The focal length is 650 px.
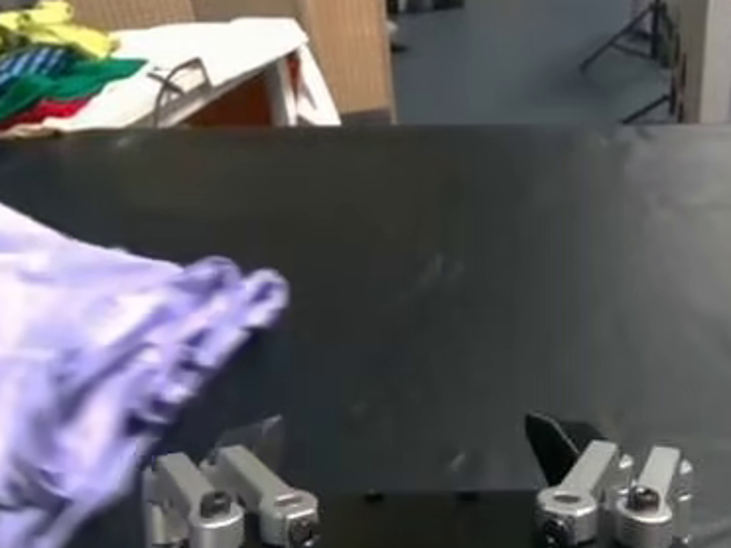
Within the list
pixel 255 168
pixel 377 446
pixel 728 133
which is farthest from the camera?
pixel 255 168

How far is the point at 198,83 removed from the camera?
1.04 metres

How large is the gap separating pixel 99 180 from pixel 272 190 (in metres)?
0.22

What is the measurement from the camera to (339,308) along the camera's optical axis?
0.42m

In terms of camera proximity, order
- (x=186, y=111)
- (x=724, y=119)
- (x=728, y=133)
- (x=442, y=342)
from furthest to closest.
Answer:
(x=724, y=119)
(x=186, y=111)
(x=728, y=133)
(x=442, y=342)

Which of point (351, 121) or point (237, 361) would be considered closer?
point (237, 361)

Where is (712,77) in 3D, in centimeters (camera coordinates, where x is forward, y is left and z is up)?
(114.6, -62.1, 35.1)

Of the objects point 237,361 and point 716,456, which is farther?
point 237,361

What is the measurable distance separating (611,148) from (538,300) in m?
0.22

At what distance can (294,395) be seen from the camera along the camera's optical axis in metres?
0.36

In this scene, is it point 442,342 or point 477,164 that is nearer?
point 442,342

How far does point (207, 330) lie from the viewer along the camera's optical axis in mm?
364

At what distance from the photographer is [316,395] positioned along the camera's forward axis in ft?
1.17

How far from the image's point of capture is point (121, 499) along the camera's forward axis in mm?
316

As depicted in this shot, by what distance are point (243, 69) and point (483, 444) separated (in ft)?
3.18

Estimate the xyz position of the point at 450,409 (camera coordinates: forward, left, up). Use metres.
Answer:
(0.330, -0.043, -0.069)

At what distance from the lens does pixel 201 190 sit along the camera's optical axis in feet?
2.03

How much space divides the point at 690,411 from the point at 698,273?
118 millimetres

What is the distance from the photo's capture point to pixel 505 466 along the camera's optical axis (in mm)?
294

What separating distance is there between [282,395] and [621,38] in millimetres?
3593

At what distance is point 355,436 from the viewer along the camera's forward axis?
32.5 cm

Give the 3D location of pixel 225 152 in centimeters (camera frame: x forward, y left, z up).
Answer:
(68.8, 14.8, 12.8)

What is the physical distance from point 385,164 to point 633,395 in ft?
1.12
